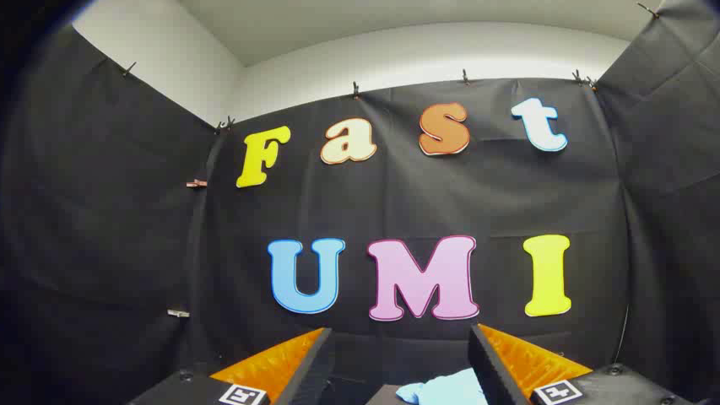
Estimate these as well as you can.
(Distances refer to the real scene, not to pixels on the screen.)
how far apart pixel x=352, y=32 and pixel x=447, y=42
About 75.8 cm.
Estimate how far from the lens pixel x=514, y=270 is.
Looks like 70.7 cm.
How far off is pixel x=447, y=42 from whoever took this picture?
It's roughly 135.2 cm from the lens.
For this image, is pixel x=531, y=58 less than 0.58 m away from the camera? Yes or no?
No.
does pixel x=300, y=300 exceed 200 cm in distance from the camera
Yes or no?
No.
